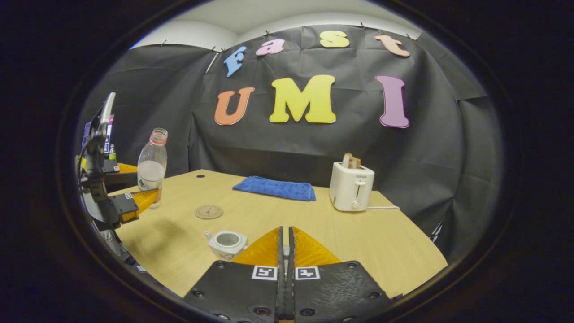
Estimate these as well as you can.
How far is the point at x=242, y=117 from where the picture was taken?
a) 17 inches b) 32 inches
b)
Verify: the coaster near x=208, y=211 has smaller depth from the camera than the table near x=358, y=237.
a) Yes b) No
b)
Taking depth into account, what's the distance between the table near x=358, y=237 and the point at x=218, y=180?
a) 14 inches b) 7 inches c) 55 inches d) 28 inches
d)
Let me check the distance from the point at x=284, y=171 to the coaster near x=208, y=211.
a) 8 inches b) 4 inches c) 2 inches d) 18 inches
d)
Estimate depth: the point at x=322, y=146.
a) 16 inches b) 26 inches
b)
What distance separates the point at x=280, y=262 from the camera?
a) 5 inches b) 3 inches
b)
